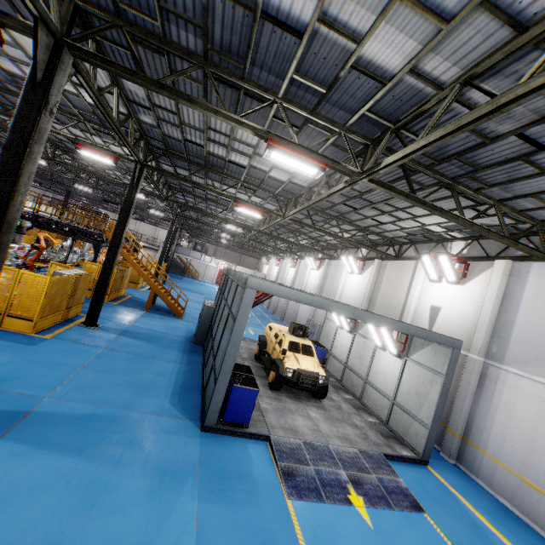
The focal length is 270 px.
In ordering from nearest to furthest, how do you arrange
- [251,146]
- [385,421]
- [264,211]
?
[251,146] → [385,421] → [264,211]

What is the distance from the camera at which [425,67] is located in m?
5.01

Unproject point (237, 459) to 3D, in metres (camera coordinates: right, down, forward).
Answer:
(-0.90, 4.76, 6.94)

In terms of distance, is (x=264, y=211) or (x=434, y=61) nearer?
(x=434, y=61)

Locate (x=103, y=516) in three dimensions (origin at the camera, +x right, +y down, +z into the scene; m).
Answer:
(-2.84, 4.10, 4.58)

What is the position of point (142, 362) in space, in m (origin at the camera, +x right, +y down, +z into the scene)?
(-5.14, 3.56, 10.79)

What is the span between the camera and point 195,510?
520 cm

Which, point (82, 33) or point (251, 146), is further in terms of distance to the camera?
point (251, 146)

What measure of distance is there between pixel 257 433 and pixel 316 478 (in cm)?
193

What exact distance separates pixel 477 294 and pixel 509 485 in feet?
21.5

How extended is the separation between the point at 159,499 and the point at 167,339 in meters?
9.81

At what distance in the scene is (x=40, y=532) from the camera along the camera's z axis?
13.4ft

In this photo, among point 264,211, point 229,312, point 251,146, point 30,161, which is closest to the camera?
point 30,161

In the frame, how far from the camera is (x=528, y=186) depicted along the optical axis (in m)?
7.58

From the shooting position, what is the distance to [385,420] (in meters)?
11.5

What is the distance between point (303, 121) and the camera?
25.3ft

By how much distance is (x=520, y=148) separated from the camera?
6262 millimetres

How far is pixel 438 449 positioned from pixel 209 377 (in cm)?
970

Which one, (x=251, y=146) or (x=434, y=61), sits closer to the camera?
(x=434, y=61)

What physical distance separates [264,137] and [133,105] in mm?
6233

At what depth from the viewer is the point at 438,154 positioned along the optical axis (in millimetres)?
7363

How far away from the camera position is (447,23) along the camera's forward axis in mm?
4145

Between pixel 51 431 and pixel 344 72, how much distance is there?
992 centimetres
